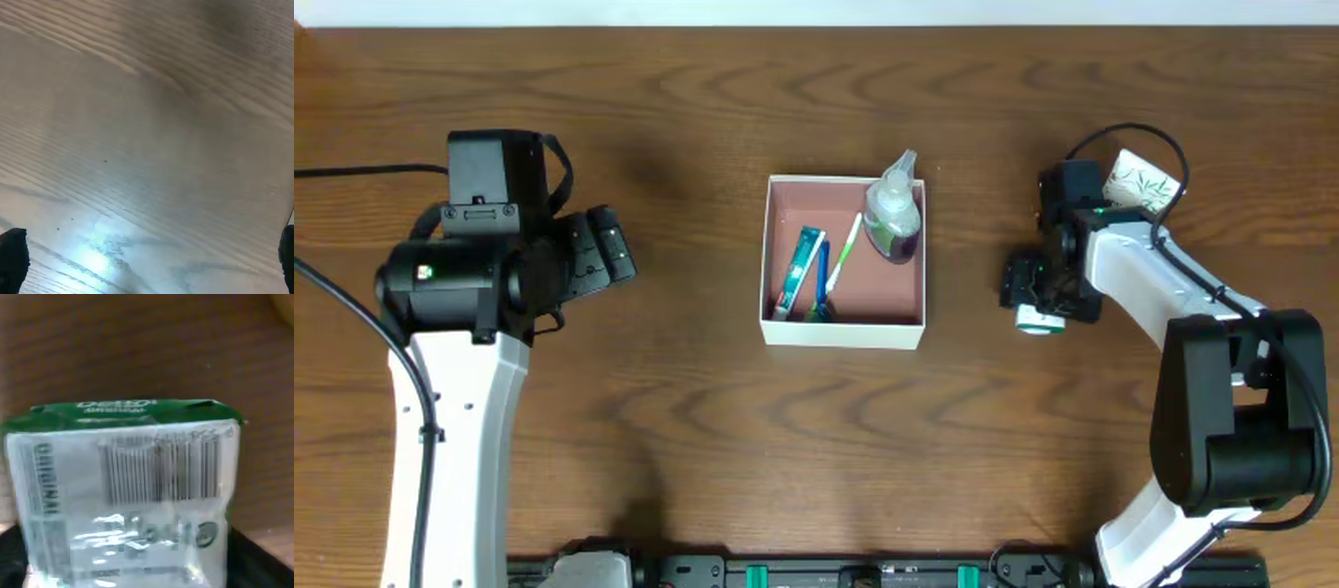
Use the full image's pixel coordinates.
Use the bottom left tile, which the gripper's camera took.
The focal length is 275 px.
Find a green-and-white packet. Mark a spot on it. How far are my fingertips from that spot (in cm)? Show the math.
Where the fingertips would meet: pixel (121, 545), depth ≈ 9.5 cm
Green-and-white packet: pixel (124, 488), depth ≈ 6.1 cm
Forward = object depth - fingertip depth = 6.1 - 9.5 = -3.4 cm
Right of the fingertips ≈ 0.1 cm
Down from the fingertips ≈ -2.5 cm
Distance = √(forward² + right² + down²) = √((-3.4)² + 0.1² + (-2.5)²) = 4.2 cm
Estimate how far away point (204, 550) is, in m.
0.067
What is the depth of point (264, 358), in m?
0.078
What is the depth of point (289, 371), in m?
0.079
